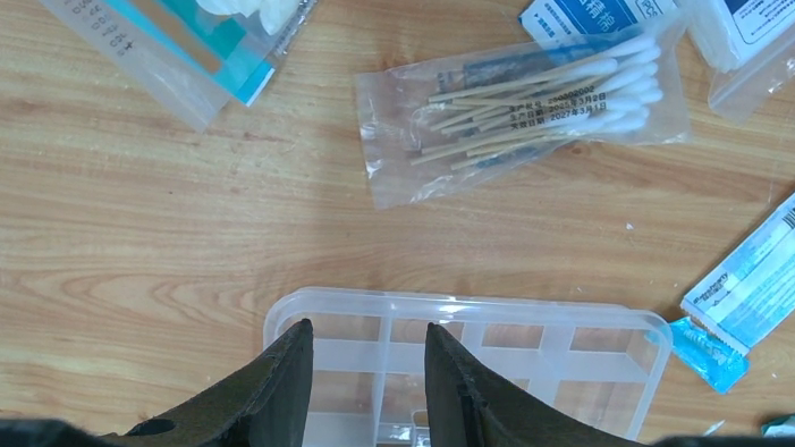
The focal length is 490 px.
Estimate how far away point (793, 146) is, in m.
0.236
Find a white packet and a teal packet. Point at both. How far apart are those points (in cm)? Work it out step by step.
White packet: at (568, 112), depth: about 20.0 cm
Teal packet: at (701, 351), depth: about 27.3 cm
Offset in the image plane: about 15.1 cm
Depth offset = 27.3 - 20.0 = 7.3 cm
Total distance = sqrt(offset in the image plane^2 + depth offset^2) = sqrt(15.1^2 + 7.3^2) = 16.8 cm
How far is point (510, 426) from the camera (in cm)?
7.6
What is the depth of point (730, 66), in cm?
20.2
